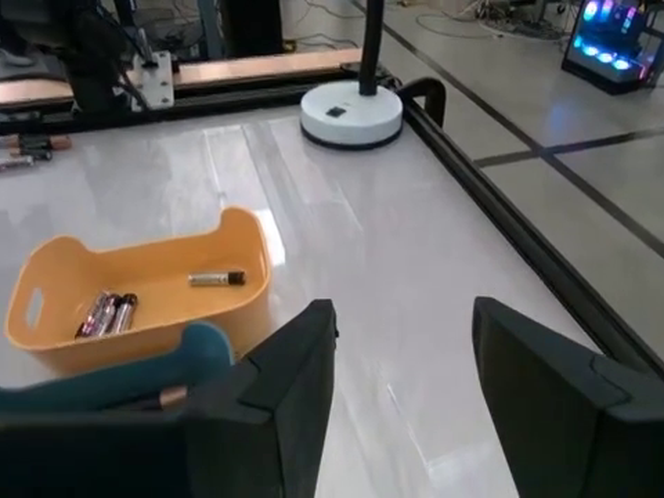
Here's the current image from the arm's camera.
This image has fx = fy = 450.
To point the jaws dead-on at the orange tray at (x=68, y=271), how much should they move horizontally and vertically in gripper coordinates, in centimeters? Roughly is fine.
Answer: left 22 / down 7
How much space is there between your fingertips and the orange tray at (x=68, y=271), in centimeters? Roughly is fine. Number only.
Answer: 30
